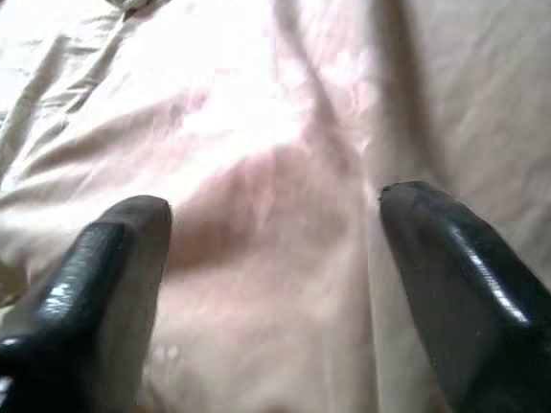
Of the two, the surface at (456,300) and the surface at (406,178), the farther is the surface at (406,178).
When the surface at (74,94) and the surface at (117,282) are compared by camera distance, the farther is the surface at (74,94).
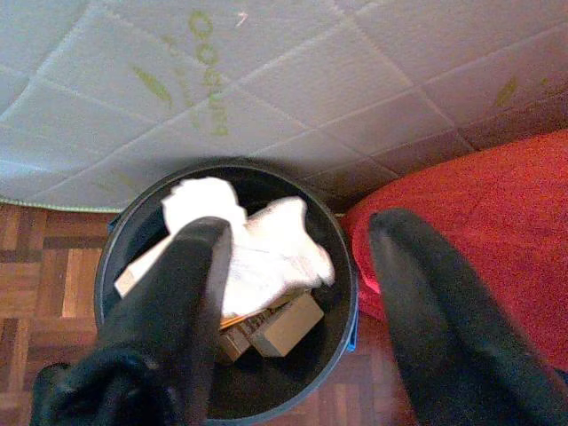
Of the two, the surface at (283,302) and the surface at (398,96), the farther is the surface at (283,302).
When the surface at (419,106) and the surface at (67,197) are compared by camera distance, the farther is the surface at (67,197).
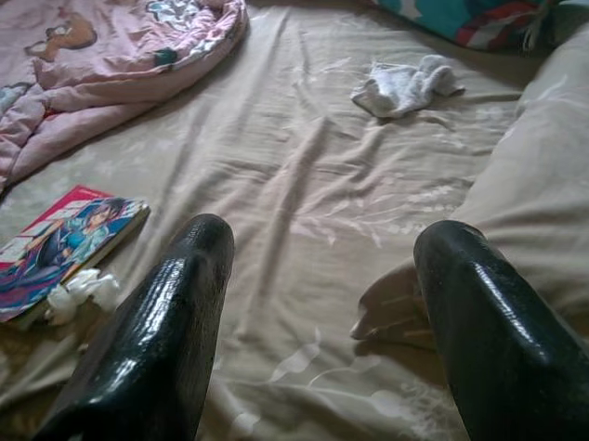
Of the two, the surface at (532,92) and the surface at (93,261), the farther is the surface at (532,92).
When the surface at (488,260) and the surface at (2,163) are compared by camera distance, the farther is the surface at (2,163).
